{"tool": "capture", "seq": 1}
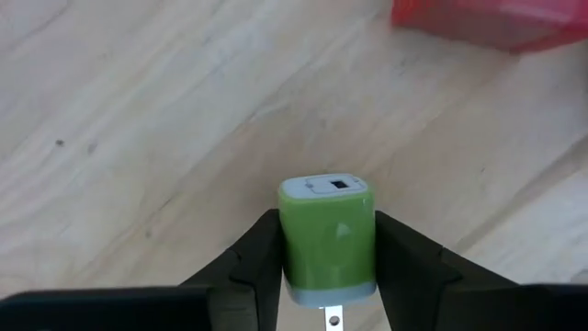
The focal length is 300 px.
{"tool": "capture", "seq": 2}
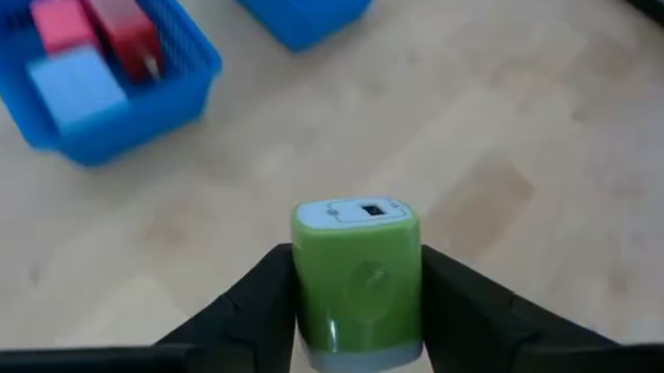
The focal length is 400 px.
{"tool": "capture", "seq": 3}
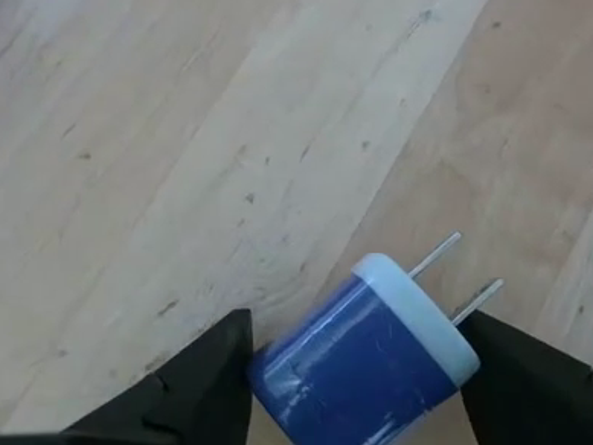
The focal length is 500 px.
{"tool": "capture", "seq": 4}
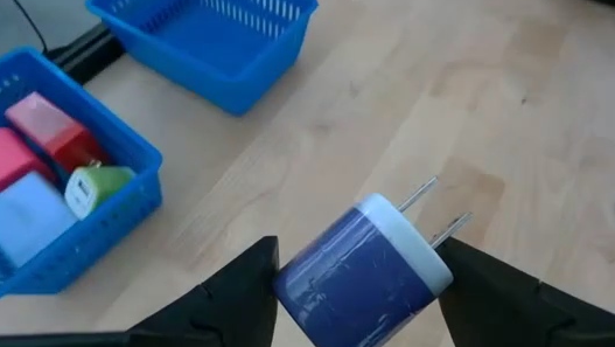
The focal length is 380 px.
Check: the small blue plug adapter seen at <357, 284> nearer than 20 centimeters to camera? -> yes
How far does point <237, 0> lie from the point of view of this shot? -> Roughly 35.2 centimeters.
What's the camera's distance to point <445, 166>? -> About 29.5 centimeters.
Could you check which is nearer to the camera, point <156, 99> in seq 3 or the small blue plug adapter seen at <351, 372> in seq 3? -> Should be the small blue plug adapter seen at <351, 372> in seq 3.
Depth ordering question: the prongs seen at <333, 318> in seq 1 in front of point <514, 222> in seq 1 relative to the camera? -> yes
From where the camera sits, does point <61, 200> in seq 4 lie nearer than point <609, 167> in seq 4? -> yes
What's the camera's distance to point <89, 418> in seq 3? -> Point <89, 418> in seq 3 sits about 6.2 centimeters away.
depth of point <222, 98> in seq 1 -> About 10.5 centimeters.
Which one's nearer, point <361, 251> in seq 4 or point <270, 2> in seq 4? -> Looks like point <361, 251> in seq 4.
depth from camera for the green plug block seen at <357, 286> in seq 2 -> I'd say 8.5 centimeters.
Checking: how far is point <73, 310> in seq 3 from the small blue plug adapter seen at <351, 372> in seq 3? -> approx 7.0 centimeters
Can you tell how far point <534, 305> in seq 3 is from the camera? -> Roughly 11.3 centimeters from the viewpoint.
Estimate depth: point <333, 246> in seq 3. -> Roughly 11.7 centimeters.
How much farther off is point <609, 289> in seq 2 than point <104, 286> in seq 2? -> Depth difference is 7.0 centimeters.
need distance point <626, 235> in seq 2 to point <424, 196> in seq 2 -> The distance is about 16.6 centimeters.
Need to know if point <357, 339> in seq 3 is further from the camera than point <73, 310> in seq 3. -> no
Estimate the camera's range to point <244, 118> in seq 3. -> Somewhere near 12.4 centimeters.
